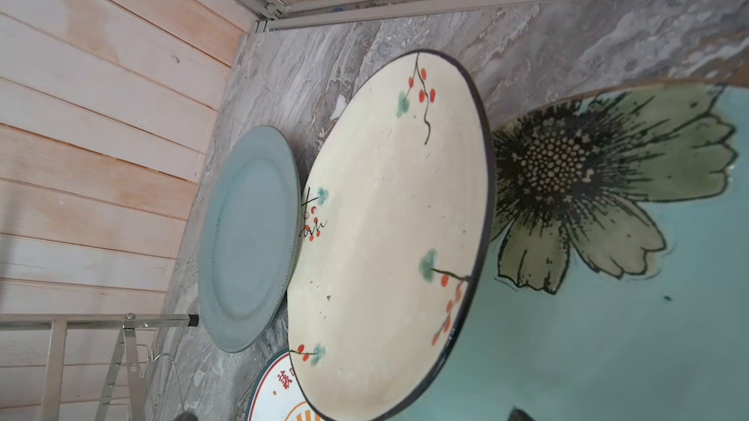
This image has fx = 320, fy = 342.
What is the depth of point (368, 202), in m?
0.21
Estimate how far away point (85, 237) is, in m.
0.51
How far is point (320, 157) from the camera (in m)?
0.27
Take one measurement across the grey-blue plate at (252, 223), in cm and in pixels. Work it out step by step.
True size ≈ 21.7 cm
Edges: (226, 350), (271, 127)
Size in the image = √((271 - 226)² + (350 - 127)²) = 227 px
